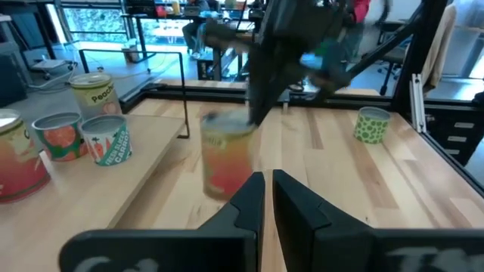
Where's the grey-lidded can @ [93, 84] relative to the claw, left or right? left
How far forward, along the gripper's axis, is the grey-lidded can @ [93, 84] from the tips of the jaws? 322 millimetres
